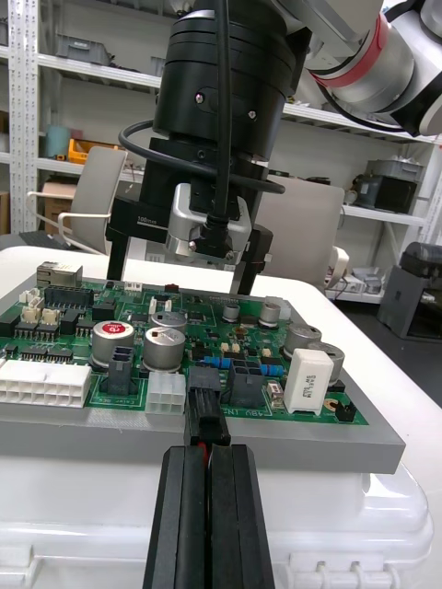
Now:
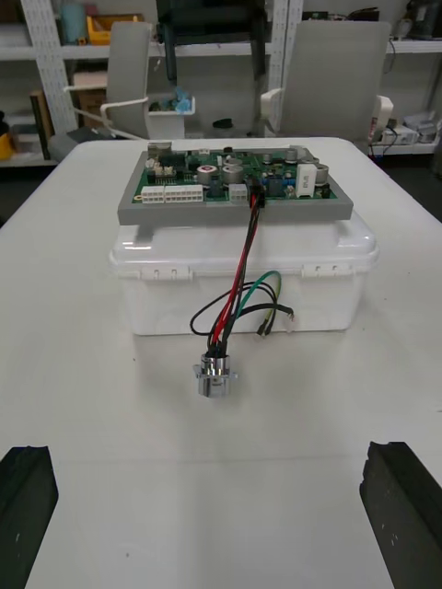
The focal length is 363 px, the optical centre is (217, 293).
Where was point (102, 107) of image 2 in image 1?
[60, 215]
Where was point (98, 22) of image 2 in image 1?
[80, 144]
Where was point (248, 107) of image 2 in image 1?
hidden
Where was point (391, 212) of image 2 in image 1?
[375, 381]
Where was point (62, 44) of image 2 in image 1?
[39, 156]
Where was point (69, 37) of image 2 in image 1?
[49, 152]
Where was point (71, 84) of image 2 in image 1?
[40, 190]
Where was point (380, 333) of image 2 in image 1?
out of view
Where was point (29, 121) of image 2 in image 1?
out of view
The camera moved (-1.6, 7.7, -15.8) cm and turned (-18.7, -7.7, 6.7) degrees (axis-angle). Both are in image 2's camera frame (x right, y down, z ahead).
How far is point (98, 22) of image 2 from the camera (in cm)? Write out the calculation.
Match in image 1: (80, 144)
Lens distortion: too large to triangulate
Depth by eye ≈ 210.0 cm
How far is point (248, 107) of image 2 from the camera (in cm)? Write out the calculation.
Match in image 1: hidden, so can't triangulate
Depth by eye ≈ 262.0 cm
